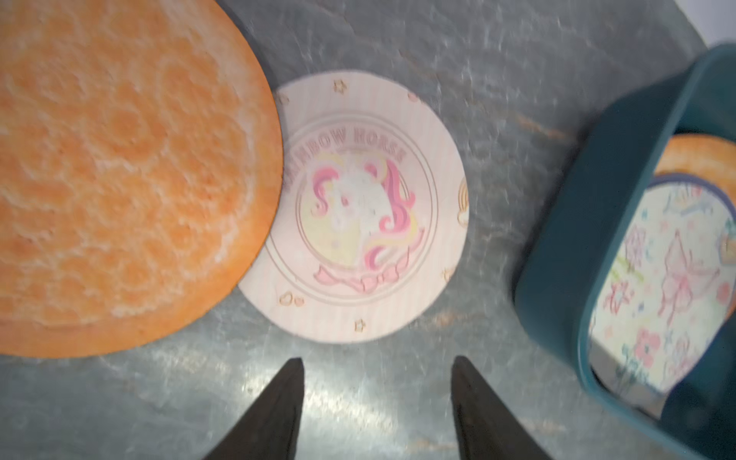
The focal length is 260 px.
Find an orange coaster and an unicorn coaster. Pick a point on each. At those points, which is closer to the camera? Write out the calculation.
Orange coaster: at (119, 179), depth ≈ 14.7 cm
Unicorn coaster: at (370, 207), depth ≈ 19.0 cm
Depths: 14.7 < 19.0
Closer to the camera: orange coaster
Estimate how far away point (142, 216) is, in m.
0.151
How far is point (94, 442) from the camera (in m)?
0.159
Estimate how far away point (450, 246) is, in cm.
20.6
